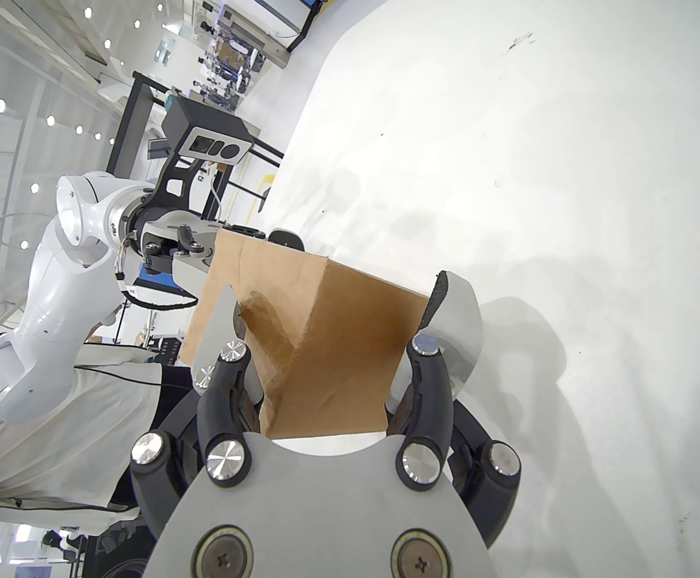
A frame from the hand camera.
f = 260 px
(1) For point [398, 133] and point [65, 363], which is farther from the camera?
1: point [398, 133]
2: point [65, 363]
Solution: 2: point [65, 363]
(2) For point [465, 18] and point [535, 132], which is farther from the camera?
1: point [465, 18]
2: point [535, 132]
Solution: 1: point [465, 18]
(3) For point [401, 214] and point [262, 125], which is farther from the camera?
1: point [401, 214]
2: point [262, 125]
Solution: 2: point [262, 125]
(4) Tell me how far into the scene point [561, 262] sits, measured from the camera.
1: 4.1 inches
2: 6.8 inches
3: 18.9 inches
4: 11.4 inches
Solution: 1: 4.1 inches
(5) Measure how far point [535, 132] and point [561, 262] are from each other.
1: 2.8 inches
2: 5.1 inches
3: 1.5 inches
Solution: 1: 2.8 inches
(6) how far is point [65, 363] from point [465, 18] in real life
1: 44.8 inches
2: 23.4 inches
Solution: 2: 23.4 inches
